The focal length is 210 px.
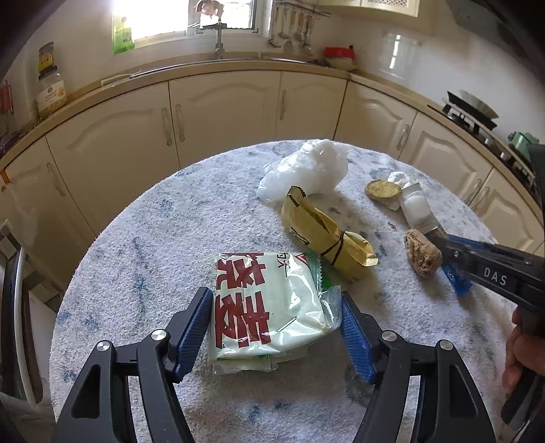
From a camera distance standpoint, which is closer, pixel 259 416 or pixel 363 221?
pixel 259 416

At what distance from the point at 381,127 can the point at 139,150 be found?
1002 mm

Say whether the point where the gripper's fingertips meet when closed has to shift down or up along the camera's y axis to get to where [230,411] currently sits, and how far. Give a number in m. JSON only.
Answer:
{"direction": "down", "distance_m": 0.073}

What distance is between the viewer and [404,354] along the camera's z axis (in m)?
0.060

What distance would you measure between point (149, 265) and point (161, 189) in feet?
0.346

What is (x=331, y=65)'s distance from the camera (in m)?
1.103

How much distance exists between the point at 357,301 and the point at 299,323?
0.084m

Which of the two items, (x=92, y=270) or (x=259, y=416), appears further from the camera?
(x=92, y=270)

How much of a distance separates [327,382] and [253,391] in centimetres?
5.0

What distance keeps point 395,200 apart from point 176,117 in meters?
0.649

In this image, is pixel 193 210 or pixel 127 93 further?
pixel 127 93

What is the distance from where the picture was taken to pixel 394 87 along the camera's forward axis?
3.367ft

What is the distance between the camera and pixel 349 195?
0.251 m

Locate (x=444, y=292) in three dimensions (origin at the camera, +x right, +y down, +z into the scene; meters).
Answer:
(0.179, 0.054, 0.175)

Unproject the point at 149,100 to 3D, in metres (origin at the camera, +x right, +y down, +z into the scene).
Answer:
(-0.365, -0.405, 0.449)

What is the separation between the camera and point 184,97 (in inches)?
20.24

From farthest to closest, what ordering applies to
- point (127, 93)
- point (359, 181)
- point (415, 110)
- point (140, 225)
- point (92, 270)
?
point (415, 110) > point (127, 93) > point (359, 181) > point (140, 225) > point (92, 270)

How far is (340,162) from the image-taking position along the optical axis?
21.9cm

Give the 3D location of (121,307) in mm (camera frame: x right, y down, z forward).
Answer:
(-123, 53, 136)

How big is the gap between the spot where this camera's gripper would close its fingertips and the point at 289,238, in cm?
7.6

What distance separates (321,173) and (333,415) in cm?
21.5

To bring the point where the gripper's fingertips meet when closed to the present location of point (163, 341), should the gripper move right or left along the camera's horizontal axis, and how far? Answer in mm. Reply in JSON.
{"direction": "left", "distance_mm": 42}

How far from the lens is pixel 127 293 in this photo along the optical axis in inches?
5.70

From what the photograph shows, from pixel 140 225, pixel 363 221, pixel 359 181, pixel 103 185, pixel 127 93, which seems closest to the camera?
pixel 140 225

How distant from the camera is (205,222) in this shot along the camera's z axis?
0.656 feet

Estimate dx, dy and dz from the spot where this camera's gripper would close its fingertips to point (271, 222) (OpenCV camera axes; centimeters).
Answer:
(-0.4, -5.3, 7.7)

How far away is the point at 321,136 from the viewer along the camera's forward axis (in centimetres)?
102.5
